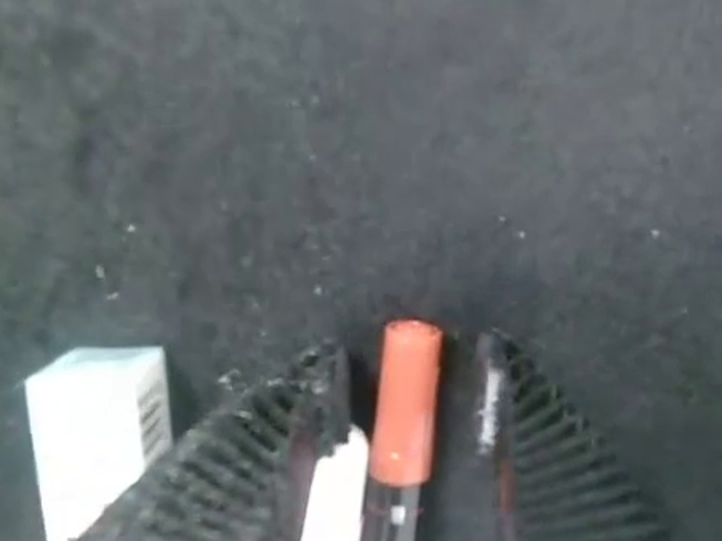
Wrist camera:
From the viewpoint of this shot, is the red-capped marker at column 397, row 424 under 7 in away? Yes
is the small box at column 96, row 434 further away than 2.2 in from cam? Yes
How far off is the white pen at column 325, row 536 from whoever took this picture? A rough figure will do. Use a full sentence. Measured from the camera, the white pen at column 325, row 536 is 5 in away.
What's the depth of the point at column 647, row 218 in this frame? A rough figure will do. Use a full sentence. The depth of the point at column 647, row 218 is 4 in.
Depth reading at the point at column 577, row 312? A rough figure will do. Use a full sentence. The point at column 577, row 312 lies at roughly 5 in from the camera.
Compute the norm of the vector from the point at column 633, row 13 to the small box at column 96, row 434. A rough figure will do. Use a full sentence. Measured in 3D, the distance from the point at column 633, row 13 to the small box at column 96, row 434 is 4 in.
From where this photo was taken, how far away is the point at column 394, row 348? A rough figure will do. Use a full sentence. The range from the camera to the point at column 394, row 348 is 4 in.
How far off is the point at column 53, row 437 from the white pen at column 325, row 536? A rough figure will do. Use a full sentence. The segment joining the white pen at column 325, row 536 and the point at column 53, row 437 has a length of 2 in.
